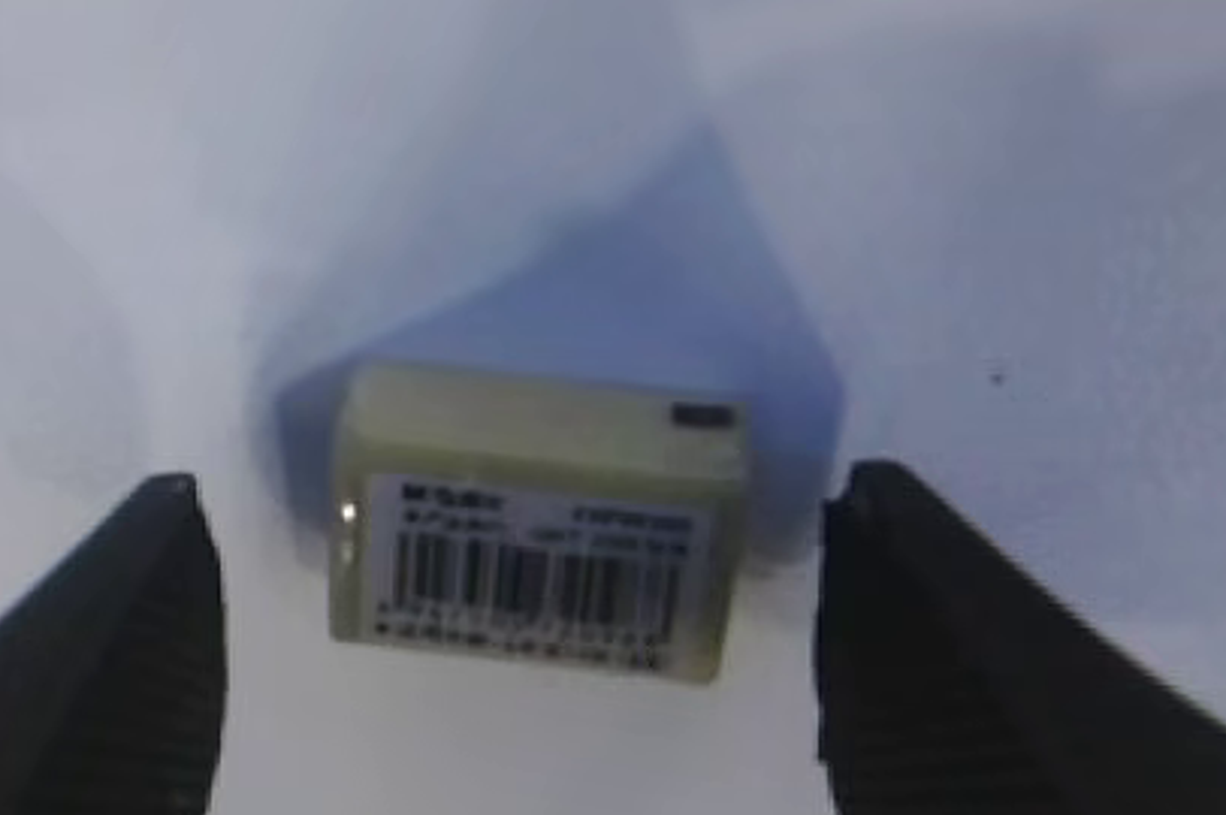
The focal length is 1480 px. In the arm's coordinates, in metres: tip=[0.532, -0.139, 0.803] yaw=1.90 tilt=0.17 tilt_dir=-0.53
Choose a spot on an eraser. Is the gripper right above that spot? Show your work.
Eraser: pixel (535, 523)
Going straight down, the gripper lands at: (508, 508)
Gap right in the image ≈ 0.002 m
Gap up in the image ≈ 0.003 m
Image right, in the arm's axes = (cos(yaw), sin(yaw)) = (cos(1.90), sin(1.90)) = (-0.323, 0.946)
Image up, in the arm's axes = (-sin(yaw), cos(yaw)) = (-0.946, -0.323)
Move = gap right × image right + gap up × image up = 0.002 × (-0.323, 0.946) + 0.003 × (-0.946, -0.323) = (-0.003, 0.001) m
New position = tip + move = (0.532, -0.139) + (-0.003, 0.001) = (0.529, -0.138) m
Length of the move = √((-0.003)² + 0.001²) = 0.003 m
Lined up (within 0.02 m)? 0.003 < 0.02, so yes
